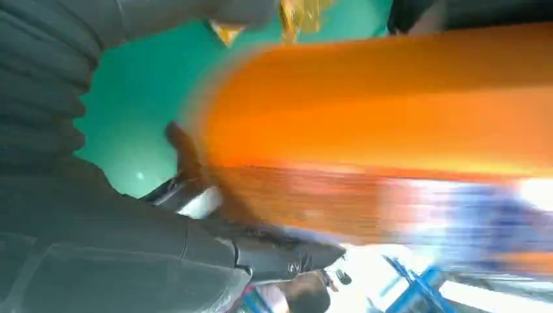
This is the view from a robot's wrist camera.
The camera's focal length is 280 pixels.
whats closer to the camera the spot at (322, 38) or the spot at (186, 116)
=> the spot at (186, 116)
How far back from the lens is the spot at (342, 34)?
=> ~623 mm
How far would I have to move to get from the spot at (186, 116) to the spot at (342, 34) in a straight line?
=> ~391 mm
